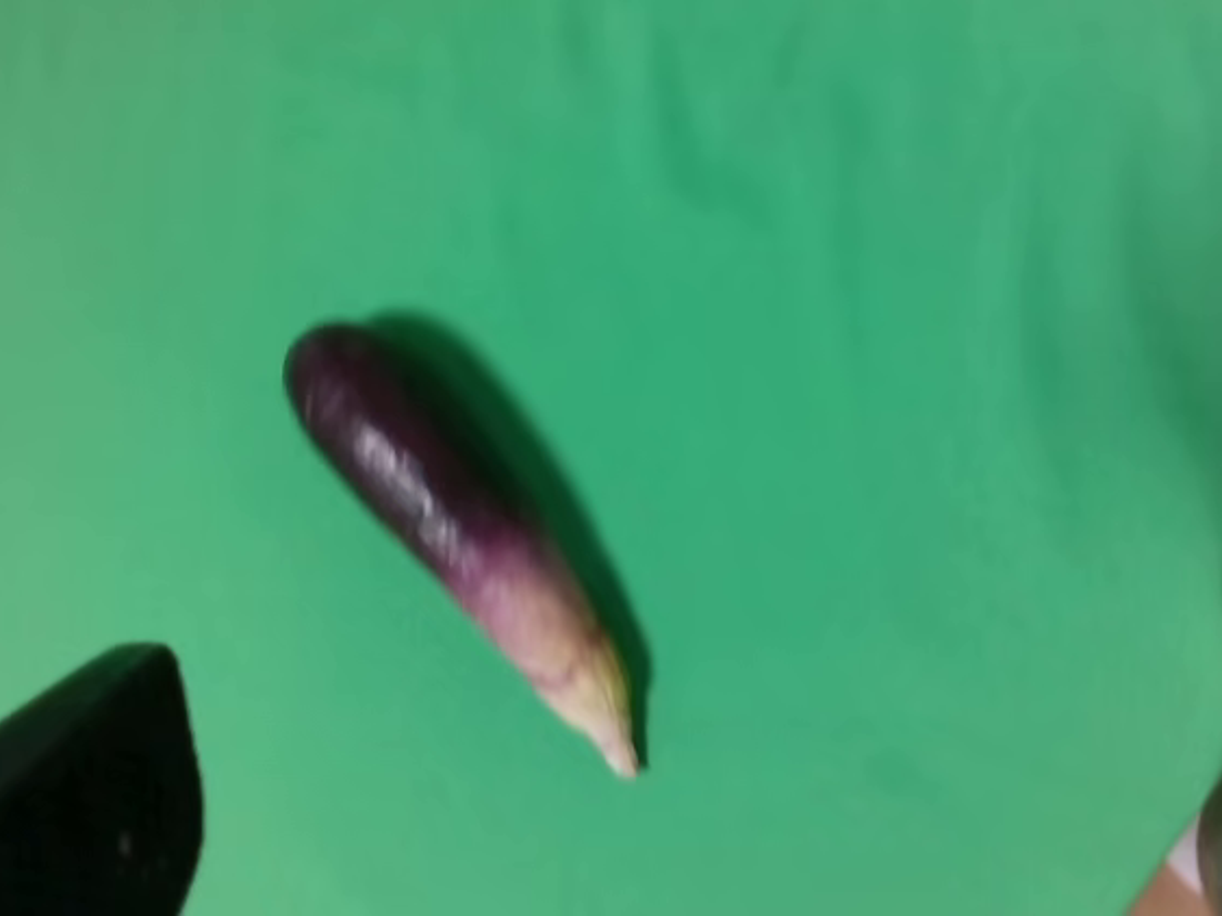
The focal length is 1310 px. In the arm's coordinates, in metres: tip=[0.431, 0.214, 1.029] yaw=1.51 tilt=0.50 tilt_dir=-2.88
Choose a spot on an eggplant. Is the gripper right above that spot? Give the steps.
Eggplant: pixel (443, 504)
Where the gripper would land: (848, 559)
Error right in the image ≈ -0.116 m
Error up in the image ≈ 0.018 m
Image right, in the arm's axes = (cos(yaw), sin(yaw)) = (cos(1.51), sin(1.51)) = (0.061, 0.998)
Image up, in the arm's axes = (-sin(yaw), cos(yaw)) = (-0.998, 0.061)
Move = error right * image right + error up * image up = -0.116 * (0.061, 0.998) + 0.018 * (-0.998, 0.061) = (-0.025, -0.115) m
Goal = tip + move = (0.431, 0.214) + (-0.025, -0.115) = (0.406, 0.099) m
Length of the move = sqrt((-0.025)^2 + (-0.115)^2) = 0.118 m
Lined up (within 0.02 m)? 0.118 >= 0.02, so no
